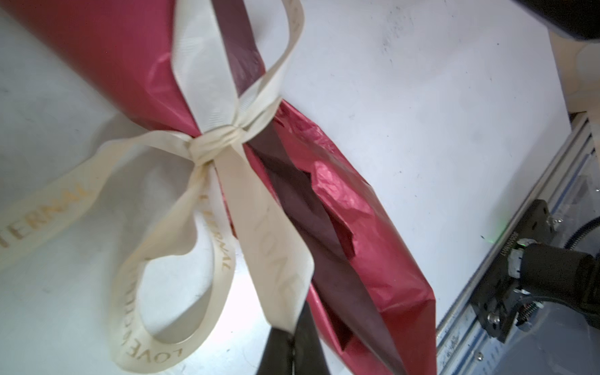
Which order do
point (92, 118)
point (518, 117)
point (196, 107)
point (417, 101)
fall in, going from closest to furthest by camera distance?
point (196, 107), point (92, 118), point (417, 101), point (518, 117)

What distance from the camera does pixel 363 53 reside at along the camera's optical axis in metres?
0.214

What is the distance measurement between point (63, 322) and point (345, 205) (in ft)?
0.608

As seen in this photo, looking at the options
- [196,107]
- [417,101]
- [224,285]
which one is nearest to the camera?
[196,107]

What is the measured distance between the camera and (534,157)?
351mm

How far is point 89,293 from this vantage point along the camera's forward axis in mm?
138

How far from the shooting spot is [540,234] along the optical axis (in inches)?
13.75

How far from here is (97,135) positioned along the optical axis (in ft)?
0.444

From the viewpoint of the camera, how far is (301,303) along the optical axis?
0.077m

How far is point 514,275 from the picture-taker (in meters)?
0.310

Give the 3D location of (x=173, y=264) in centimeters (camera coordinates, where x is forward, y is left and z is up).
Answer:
(15.7, 8.9, -5.0)

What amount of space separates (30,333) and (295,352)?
0.170 metres

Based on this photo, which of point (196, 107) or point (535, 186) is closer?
point (196, 107)

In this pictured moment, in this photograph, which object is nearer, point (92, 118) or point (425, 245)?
point (92, 118)

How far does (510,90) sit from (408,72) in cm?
19.4

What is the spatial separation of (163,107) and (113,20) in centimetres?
3.4

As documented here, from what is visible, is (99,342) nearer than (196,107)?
No

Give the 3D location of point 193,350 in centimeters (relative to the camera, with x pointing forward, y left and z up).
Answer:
(15.9, 7.5, -10.8)

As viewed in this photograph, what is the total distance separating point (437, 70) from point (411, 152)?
9.4 centimetres

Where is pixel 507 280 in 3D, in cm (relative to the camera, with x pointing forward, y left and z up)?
(31.5, -28.2, -11.8)

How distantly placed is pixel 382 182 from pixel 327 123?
0.267 ft

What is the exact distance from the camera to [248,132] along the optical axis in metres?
0.121

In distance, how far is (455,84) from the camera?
0.270 m
